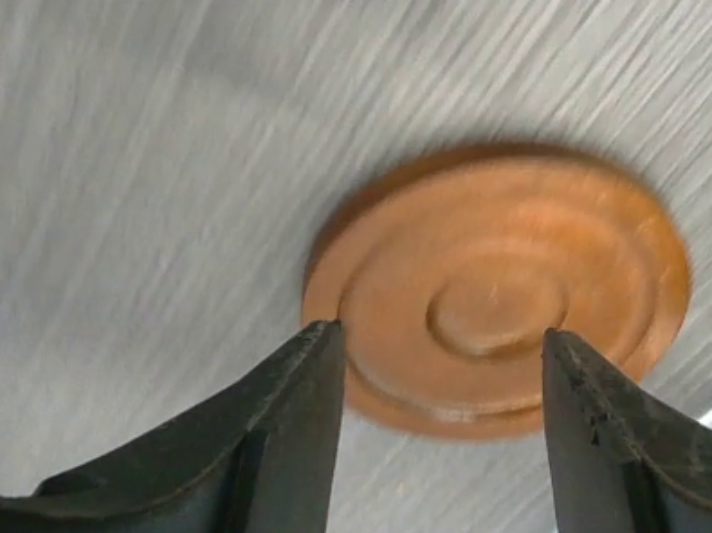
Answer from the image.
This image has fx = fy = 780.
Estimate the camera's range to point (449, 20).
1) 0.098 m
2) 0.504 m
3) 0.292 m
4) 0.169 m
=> 4
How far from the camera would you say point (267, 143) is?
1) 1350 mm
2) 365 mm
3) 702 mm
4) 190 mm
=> 4
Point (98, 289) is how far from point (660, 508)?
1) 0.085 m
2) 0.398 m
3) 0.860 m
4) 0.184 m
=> 4
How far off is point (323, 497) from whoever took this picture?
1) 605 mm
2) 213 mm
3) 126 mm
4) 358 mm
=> 3
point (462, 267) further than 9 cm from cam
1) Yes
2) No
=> 1
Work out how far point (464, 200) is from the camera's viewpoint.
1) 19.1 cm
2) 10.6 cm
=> 1
